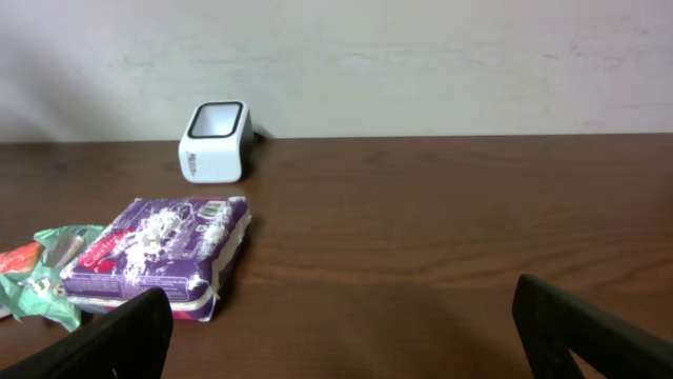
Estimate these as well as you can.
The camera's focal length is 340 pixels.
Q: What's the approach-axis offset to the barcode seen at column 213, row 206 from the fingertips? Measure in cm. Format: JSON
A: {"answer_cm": 23.1}
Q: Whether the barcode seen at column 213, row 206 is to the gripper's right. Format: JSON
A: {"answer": false}
